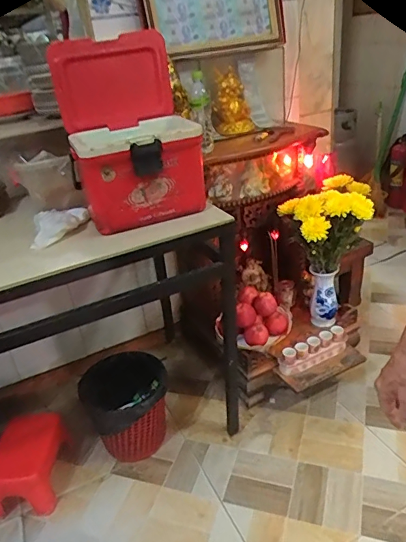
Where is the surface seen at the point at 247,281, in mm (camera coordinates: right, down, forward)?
(166, 38, 1666)

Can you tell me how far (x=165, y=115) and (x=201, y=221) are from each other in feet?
1.013

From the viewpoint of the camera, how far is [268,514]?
1.136m

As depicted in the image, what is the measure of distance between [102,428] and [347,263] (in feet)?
3.410

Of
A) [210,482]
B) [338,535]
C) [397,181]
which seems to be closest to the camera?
[338,535]

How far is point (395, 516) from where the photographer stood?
109.9cm

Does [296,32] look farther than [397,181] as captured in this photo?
No

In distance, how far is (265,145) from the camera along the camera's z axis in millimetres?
1352

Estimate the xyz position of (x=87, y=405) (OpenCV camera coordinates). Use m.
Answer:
(-0.322, 0.372, 1.251)

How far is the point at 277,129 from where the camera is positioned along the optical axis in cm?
138.2

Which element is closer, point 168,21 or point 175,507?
point 175,507

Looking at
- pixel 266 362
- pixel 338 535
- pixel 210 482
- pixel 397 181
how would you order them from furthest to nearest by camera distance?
1. pixel 397 181
2. pixel 266 362
3. pixel 210 482
4. pixel 338 535

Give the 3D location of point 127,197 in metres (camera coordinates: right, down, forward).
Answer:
(-0.164, -0.160, 0.982)

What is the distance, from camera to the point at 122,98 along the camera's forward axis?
107.5 cm

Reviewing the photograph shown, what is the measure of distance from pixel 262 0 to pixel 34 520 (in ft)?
5.396

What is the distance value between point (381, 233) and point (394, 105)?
733 mm

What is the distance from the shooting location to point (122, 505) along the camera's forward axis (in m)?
1.202

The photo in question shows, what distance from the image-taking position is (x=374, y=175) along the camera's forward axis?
8.418ft

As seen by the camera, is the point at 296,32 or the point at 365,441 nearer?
the point at 365,441

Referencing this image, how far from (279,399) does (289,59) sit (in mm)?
1114

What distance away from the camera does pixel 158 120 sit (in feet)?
3.631

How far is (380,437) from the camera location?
4.220ft

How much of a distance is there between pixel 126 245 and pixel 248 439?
71.9cm
